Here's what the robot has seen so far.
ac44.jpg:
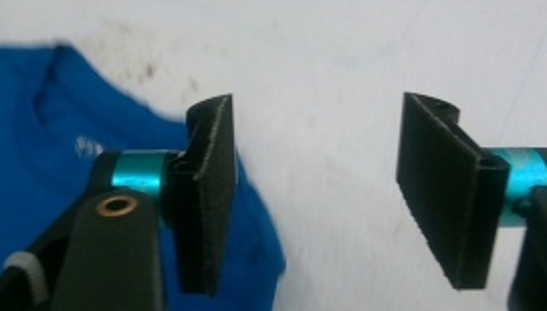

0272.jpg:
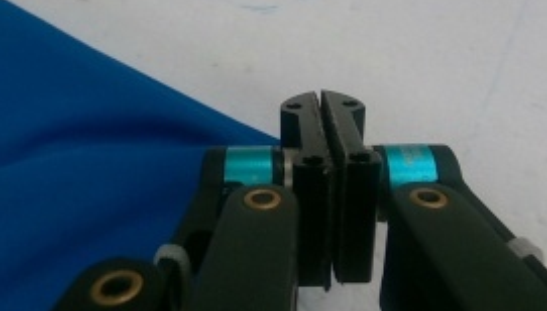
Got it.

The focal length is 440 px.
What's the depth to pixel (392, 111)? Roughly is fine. ~15cm
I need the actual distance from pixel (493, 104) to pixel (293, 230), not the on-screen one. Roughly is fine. ~11cm
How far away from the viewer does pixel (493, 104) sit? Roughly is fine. ~15cm
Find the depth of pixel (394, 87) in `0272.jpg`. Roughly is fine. ~15cm
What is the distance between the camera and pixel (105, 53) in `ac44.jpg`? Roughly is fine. ~28cm
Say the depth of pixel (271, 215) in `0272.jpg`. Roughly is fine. ~7cm
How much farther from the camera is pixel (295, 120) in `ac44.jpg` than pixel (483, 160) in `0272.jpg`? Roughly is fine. 9cm
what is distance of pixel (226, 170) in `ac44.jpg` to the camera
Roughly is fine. ~10cm
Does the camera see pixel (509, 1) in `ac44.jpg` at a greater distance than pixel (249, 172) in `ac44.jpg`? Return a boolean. true
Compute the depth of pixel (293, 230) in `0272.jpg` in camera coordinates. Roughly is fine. ~7cm
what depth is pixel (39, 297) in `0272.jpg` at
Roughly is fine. ~12cm
